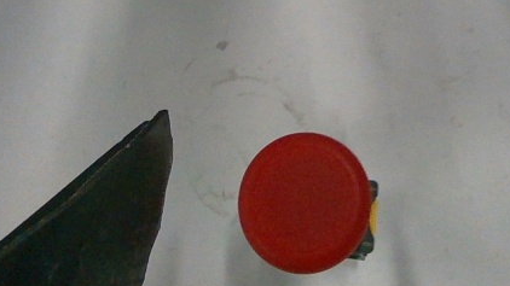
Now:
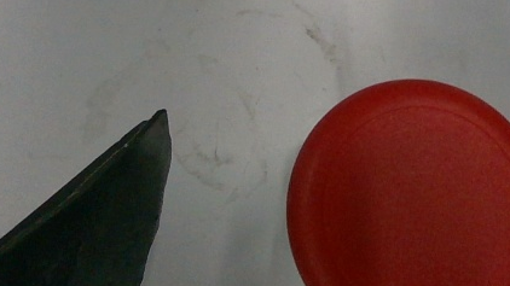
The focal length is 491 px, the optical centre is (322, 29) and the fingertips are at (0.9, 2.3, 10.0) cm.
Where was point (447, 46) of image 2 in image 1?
[381, 111]
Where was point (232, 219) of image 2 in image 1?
[234, 235]
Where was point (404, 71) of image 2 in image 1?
[351, 131]
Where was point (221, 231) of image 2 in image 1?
[227, 244]
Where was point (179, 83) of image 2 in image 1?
[199, 145]
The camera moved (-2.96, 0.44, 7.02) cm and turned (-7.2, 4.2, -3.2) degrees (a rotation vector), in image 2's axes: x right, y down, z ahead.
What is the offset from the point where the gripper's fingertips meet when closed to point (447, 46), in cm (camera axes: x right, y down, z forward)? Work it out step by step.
Same point in image 1: (381, 111)
Lens distortion: small
With the camera's turn undone = (381, 111) rotated by (7.2, -4.2, 3.2) degrees = (341, 50)
Disparity in x = 341 - 447 = -106 px
Pixels from centre = 341 - 322 = 19 px
Depth = (focal length · move right - pixels from centre · move ahead) / disparity = (491 · (-2.96) - 19 · 7.02) / (-106) = (-1453.36 - 133.38) / (-106) = -1586.74 / (-106) = 15.0 cm
Right of the camera = (x - centre x) · depth / focal length = (447 - 322) · 15.0 / 491 = 3.8 cm
Down from the camera = (y - centre y) · depth / focal length = (46 - 29) · 15.0 / 491 = 0.5 cm
From the fingertips = (right, down, depth) - fingertips = (3.8, 0.5, 15.0) - (0.9, 2.3, 10.0) = (2.9, -1.8, 5.0) cm
Is that point where the fingertips would close? no
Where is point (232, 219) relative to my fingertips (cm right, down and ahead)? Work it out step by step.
Same point in image 1: (234, 235)
Lens distortion: small
With the camera's turn undone = (234, 235) rotated by (7.2, -4.2, 3.2) degrees = (191, 162)
Disparity in y = 162 - 219 = -57 px
Pixels from centre = 162 - 29 = 133 px
Depth = (focal length · move down - pixels from centre · move ahead) / disparity = (491 · 0.44 - 133 · 7.02) / (-57) = (216.04 - 933.66) / (-57) = -717.62 / (-57) = 12.6 cm
Right of the camera = (x - centre x) · depth / focal length = (232 - 322) · 12.6 / 491 = -2.3 cm
Down from the camera = (y - centre y) · depth / focal length = (219 - 29) · 12.6 / 491 = 4.9 cm
From the fingertips = (right, down, depth) - fingertips = (-2.3, 4.9, 12.6) - (0.9, 2.3, 10.0) = (-3.2, 2.6, 2.6) cm
Is that point where the fingertips would close? no
